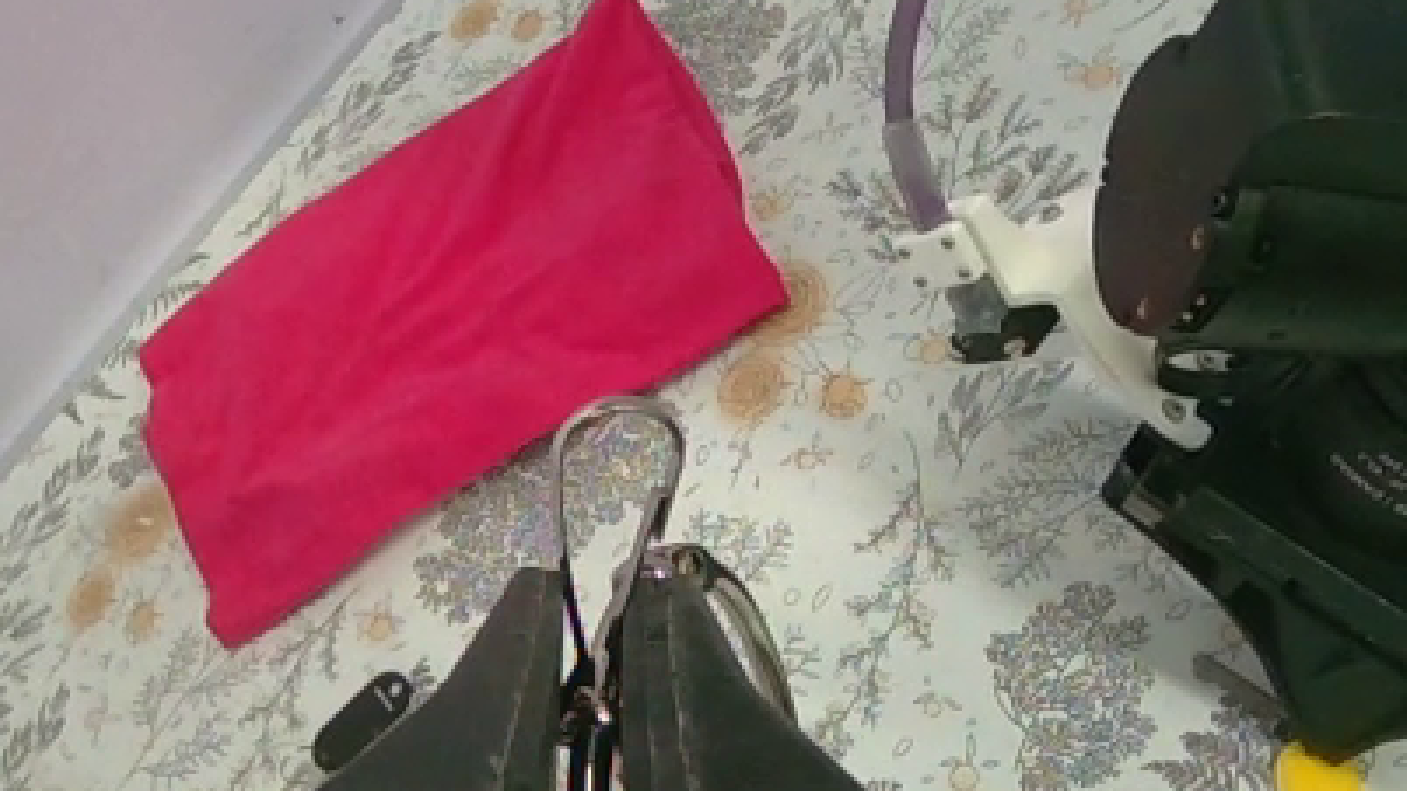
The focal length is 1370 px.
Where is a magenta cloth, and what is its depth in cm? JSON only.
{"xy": [540, 257], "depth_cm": 60.4}
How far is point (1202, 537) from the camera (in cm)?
33.4
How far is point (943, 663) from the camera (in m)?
0.46
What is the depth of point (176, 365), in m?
0.65
